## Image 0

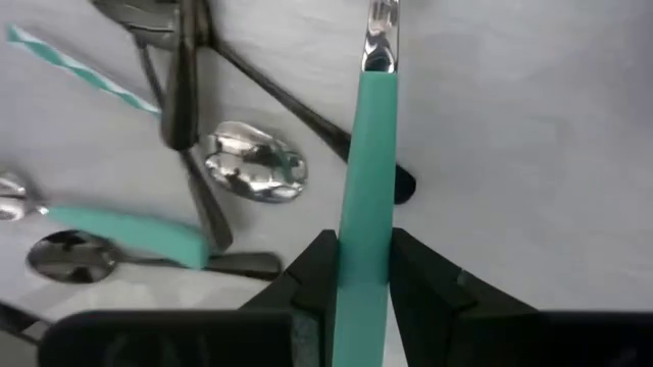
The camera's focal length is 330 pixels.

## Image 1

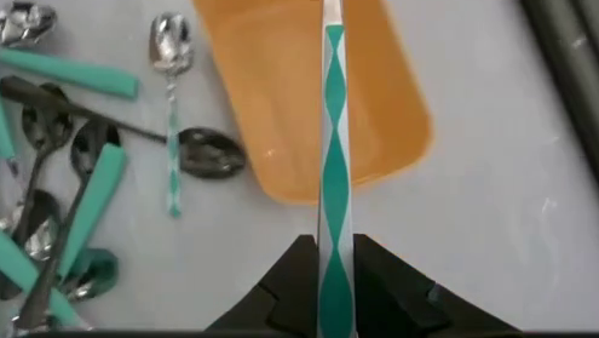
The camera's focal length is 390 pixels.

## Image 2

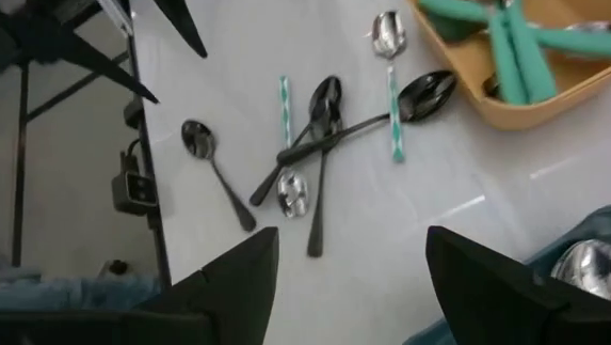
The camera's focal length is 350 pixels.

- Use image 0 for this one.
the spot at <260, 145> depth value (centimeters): 15.5
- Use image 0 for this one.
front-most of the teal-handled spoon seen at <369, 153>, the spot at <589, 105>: teal-handled spoon seen at <369, 153>
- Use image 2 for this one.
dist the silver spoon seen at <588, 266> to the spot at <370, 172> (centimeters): 19.3
